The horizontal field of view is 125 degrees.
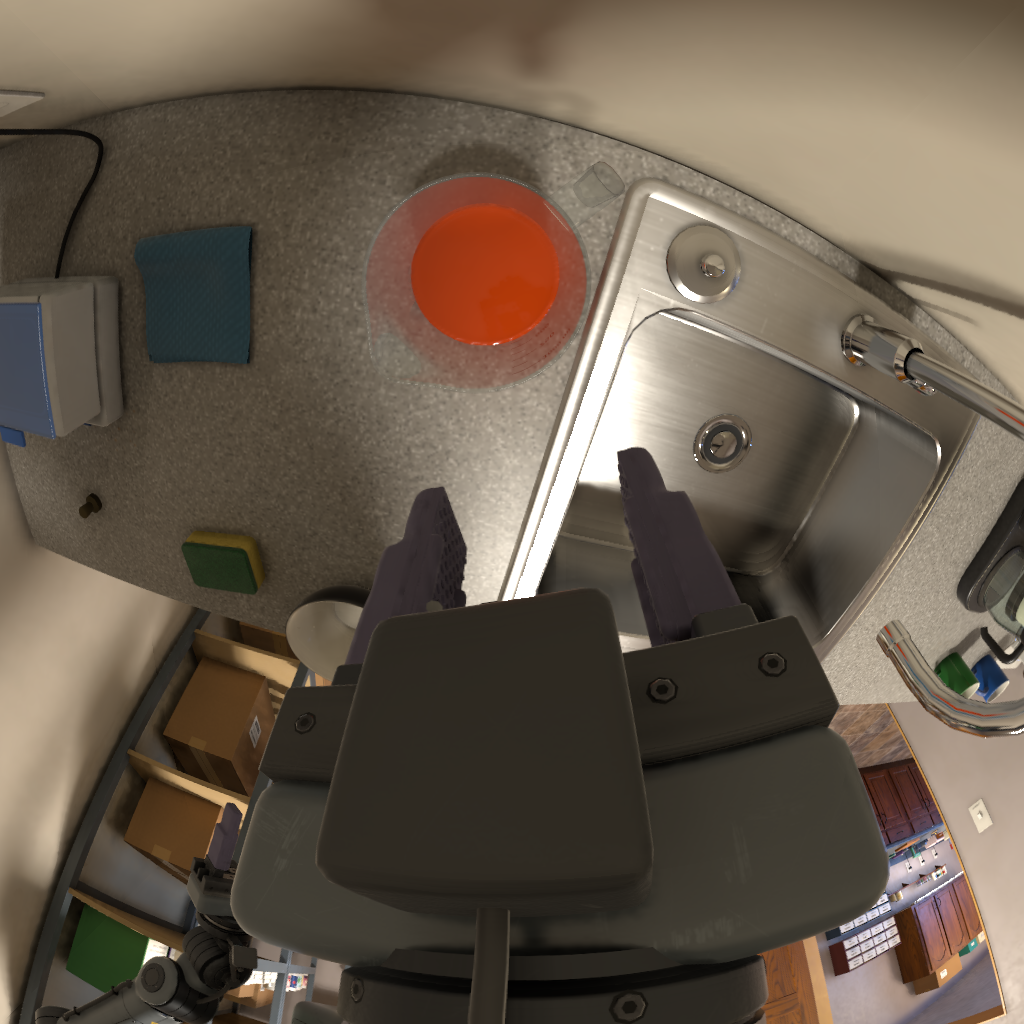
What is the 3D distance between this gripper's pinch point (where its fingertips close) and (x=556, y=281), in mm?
210

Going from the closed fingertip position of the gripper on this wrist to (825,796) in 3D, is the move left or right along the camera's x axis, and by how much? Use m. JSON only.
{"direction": "right", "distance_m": 0.030}

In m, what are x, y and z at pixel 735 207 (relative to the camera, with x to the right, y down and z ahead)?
(0.186, -0.254, 0.303)

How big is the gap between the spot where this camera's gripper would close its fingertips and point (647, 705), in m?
0.10

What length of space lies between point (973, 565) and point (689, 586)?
839 mm

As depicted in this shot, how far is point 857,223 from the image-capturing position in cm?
22.9

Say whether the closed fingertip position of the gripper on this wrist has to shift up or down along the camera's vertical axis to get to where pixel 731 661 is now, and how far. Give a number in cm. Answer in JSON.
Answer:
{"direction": "down", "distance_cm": 2.6}

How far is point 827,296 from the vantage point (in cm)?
33.4

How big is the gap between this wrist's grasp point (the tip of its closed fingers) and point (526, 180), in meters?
0.29

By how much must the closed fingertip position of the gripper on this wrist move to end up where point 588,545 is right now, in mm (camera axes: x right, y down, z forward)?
(104, 53, 525)

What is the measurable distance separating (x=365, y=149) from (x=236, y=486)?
0.36 metres

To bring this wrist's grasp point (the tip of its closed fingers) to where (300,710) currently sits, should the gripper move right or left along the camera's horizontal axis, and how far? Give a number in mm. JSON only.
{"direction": "left", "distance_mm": 48}

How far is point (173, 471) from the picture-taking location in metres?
0.44

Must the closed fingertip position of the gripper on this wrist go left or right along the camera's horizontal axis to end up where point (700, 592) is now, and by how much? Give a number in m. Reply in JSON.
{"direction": "right", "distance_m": 0.030}

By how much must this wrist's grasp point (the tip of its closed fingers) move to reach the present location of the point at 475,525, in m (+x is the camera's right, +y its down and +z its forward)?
(-0.045, 0.017, 0.314)

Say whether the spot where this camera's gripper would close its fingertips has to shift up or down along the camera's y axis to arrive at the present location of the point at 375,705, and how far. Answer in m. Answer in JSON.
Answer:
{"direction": "down", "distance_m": 0.025}

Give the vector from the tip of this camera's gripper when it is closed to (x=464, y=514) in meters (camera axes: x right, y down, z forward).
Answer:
(-0.056, 0.006, 0.307)

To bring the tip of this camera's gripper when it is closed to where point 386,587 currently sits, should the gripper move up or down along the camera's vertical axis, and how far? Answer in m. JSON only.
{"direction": "down", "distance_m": 0.022}

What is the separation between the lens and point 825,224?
27.1 cm

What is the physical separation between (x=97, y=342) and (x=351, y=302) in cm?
27.9
